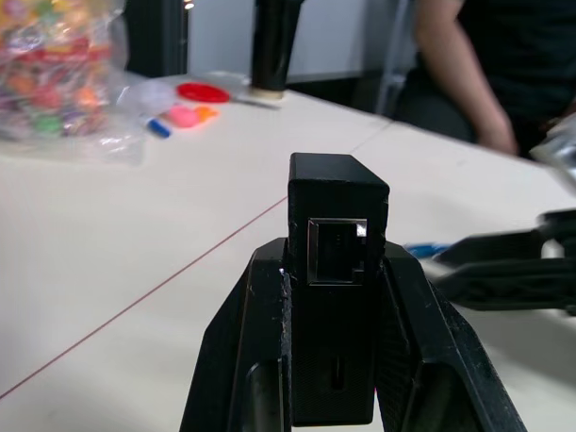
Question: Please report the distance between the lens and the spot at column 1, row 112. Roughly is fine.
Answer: The camera is 308 millimetres from the spot at column 1, row 112.

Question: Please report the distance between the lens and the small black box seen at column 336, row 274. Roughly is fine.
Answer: The camera is 79 millimetres from the small black box seen at column 336, row 274.

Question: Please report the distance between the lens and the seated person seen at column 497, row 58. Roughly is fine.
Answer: The camera is 808 millimetres from the seated person seen at column 497, row 58.

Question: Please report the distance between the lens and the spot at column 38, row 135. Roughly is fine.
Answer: The camera is 318 millimetres from the spot at column 38, row 135.

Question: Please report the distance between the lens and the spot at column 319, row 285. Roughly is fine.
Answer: The camera is 78 millimetres from the spot at column 319, row 285.

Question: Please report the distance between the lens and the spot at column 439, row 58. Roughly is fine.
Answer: The camera is 778 millimetres from the spot at column 439, row 58.

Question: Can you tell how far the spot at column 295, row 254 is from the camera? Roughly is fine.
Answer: Looks like 79 millimetres.

